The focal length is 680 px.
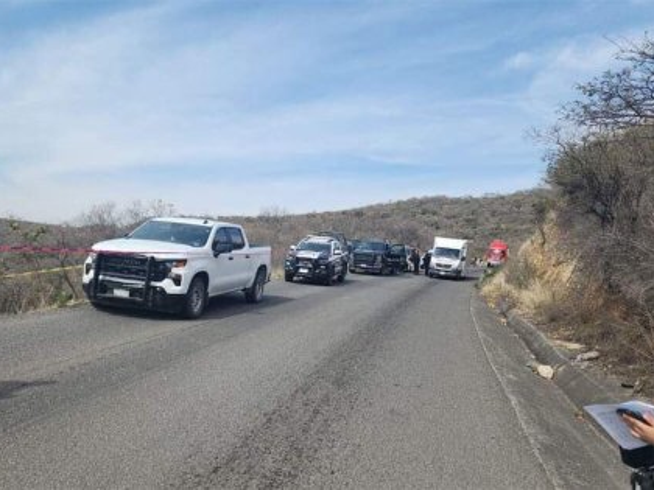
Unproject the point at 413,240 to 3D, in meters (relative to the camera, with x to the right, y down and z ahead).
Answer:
(8.84, -0.48, 69.63)

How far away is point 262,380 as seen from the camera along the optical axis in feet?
26.9

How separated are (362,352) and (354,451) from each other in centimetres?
506

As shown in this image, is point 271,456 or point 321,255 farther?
point 321,255

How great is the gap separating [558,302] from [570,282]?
82 centimetres

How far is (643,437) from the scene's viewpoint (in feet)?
9.98

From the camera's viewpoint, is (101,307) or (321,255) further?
(321,255)

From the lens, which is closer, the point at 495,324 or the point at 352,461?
the point at 352,461

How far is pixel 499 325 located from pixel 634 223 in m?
5.42

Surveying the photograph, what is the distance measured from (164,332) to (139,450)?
5849 mm

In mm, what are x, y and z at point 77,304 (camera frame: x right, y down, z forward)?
(-4988, 1181, 13578)

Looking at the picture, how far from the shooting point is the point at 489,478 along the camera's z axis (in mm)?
5457

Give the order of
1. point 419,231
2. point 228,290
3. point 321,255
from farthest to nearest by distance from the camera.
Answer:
1. point 419,231
2. point 321,255
3. point 228,290

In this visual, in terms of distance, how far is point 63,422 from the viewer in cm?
595

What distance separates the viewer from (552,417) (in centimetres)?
785

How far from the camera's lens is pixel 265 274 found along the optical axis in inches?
678

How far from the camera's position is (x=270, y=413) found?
6828 millimetres

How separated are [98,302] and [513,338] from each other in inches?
344

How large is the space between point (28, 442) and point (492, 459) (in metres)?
3.86

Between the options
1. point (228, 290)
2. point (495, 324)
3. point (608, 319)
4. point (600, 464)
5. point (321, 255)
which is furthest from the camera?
point (321, 255)

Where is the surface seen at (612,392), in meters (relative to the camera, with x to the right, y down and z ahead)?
(3.45, 1.79, 8.23)

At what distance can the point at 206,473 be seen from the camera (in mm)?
4996

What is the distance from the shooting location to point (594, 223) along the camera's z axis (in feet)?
53.9
